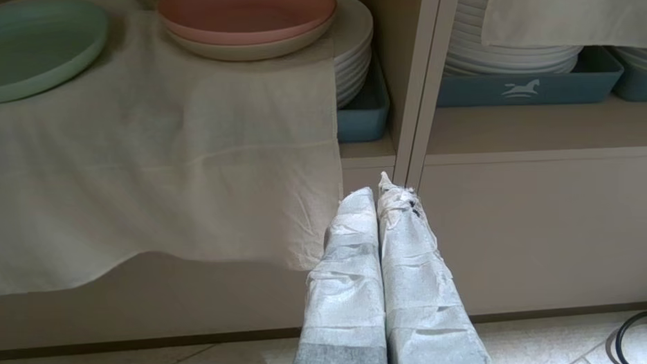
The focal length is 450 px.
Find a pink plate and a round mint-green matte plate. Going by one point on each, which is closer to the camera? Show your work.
Pink plate: at (250, 9), depth ≈ 53.9 cm
Round mint-green matte plate: at (22, 46), depth ≈ 48.6 cm
Compare the depths: 48.6 < 53.9
Closer to the camera: round mint-green matte plate
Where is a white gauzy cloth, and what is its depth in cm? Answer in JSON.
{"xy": [167, 156], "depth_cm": 44.3}
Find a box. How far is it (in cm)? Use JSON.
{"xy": [578, 87], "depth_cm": 52.8}
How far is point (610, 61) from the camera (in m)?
0.519
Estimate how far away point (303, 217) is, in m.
0.499
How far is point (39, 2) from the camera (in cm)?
52.8
